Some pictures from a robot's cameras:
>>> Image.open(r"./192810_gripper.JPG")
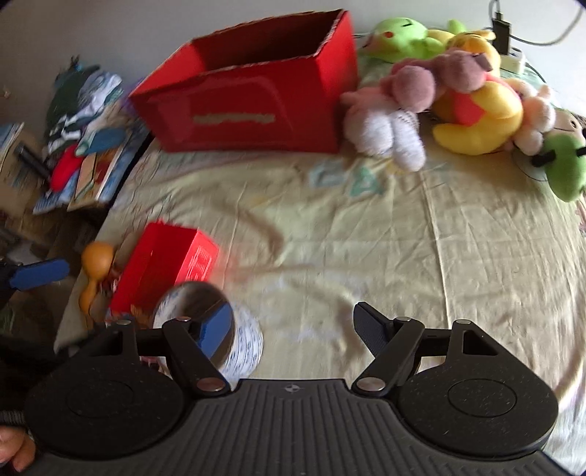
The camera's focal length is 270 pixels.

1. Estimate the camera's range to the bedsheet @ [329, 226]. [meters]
0.264 meters.
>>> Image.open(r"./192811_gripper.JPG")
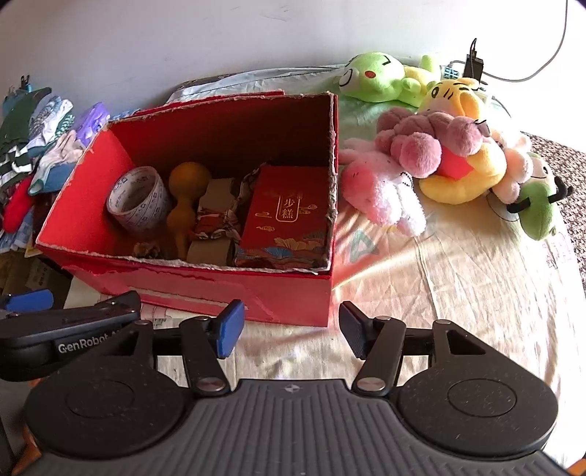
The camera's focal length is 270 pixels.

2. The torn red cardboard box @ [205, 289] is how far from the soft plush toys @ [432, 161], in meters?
0.219 meters.
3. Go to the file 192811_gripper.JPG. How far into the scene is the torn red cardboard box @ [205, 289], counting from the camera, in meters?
0.186 meters.
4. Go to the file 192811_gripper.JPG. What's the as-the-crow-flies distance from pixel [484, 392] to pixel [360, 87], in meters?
0.447 meters.
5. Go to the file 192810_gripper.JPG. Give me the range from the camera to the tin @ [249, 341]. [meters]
0.195 meters.
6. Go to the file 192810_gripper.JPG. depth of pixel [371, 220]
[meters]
0.257 meters.
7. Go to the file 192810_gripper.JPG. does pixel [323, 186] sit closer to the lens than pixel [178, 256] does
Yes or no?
No.
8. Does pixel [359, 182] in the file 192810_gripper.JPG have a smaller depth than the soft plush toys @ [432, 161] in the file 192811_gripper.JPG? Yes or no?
No.
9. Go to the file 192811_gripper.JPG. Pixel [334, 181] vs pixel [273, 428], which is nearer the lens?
Pixel [273, 428].
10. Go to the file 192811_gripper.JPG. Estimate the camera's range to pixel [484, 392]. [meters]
0.045 meters.
